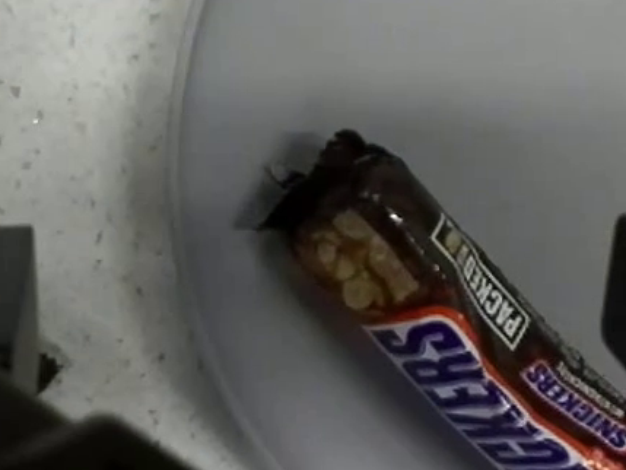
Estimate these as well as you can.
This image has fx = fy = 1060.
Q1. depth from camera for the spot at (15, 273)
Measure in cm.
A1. around 13.8 cm

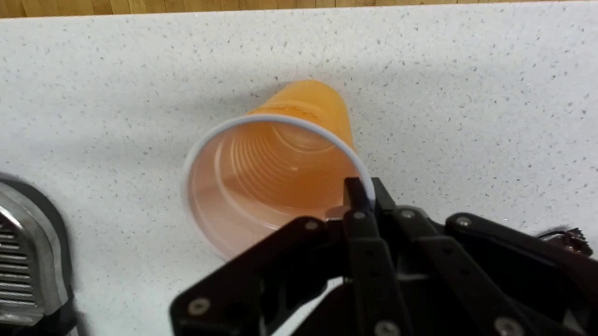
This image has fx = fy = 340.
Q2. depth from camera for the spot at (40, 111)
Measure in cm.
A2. around 29.0 cm

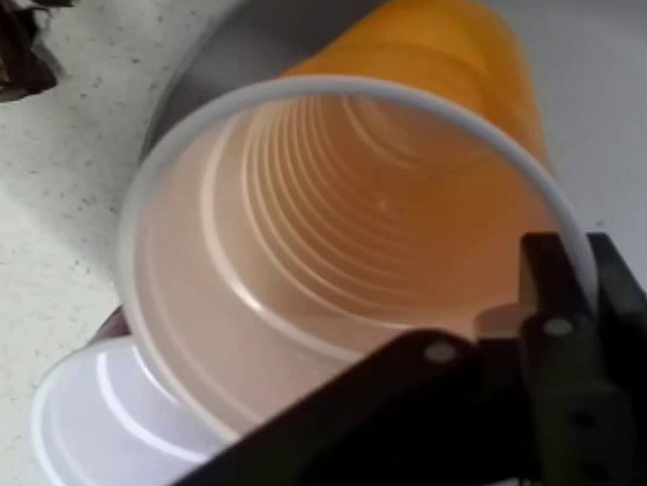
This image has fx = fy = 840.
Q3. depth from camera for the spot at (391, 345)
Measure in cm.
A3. around 12.2 cm

